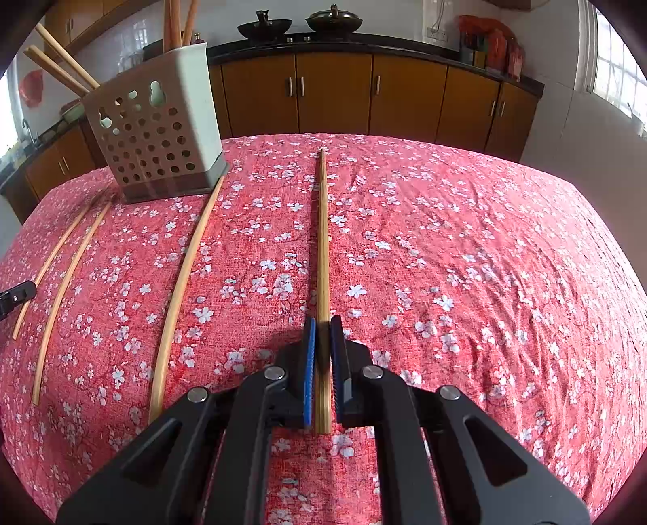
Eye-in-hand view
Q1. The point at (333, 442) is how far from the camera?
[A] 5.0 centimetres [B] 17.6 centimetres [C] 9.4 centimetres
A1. C

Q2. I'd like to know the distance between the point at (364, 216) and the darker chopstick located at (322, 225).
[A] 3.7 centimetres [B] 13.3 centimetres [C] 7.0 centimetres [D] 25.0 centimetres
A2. A

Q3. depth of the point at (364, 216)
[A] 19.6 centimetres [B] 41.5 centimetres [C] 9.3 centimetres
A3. A

